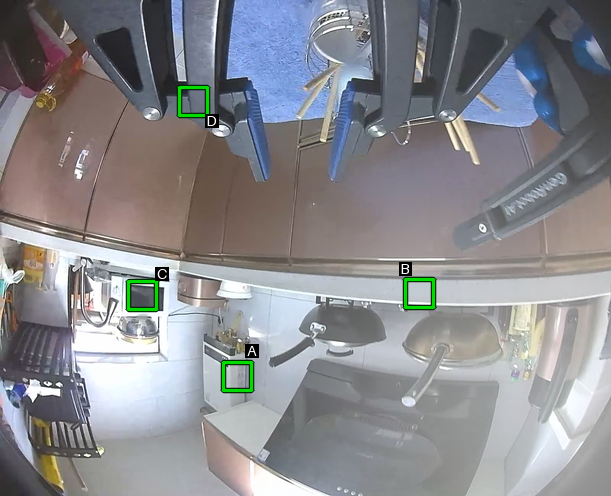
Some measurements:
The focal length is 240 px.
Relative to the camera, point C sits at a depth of 118 cm.
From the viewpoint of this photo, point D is 7 cm away.
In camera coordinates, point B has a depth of 37 cm.
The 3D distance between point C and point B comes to 145 cm.
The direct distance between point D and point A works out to 157 cm.
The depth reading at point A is 127 cm.
